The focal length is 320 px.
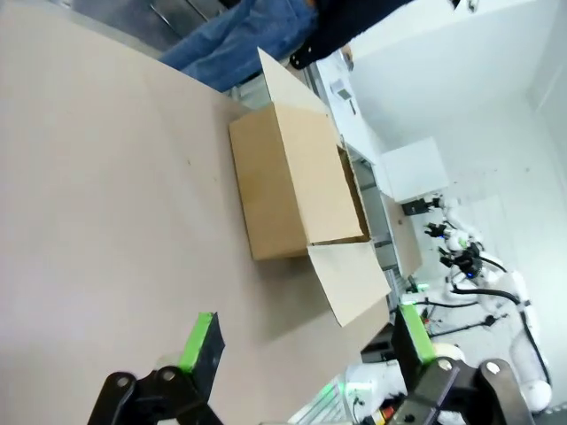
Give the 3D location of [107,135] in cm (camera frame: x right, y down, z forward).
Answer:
(-20.9, -9.8, 33.5)

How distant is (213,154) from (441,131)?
10.136 ft

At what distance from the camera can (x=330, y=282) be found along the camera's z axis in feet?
1.58

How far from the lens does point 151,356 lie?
30.6cm

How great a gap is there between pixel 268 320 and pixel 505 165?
10.251 ft

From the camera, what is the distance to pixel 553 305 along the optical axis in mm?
2250

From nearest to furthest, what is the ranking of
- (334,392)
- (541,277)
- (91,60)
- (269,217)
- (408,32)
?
(91,60) < (269,217) < (334,392) < (408,32) < (541,277)

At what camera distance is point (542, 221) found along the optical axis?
238.7 centimetres

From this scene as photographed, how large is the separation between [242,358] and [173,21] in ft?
6.75

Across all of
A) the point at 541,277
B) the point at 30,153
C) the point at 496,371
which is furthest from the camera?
the point at 541,277

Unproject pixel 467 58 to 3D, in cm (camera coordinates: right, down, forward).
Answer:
(142.3, -122.8, 199.3)

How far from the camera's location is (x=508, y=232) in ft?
8.43

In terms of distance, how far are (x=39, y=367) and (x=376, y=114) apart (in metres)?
2.85

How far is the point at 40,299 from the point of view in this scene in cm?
22.3

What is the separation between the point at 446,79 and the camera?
87.61 inches

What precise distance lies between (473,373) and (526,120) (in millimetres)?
3540

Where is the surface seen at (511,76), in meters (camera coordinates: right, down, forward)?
(2.093, -1.292, 2.218)

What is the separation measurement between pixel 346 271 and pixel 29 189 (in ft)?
1.62

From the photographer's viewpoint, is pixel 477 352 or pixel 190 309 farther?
pixel 477 352

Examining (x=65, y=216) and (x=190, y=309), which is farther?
(x=190, y=309)

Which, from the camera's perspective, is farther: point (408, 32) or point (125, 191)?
point (408, 32)

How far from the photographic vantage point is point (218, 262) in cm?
44.5

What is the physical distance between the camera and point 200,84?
0.53 metres
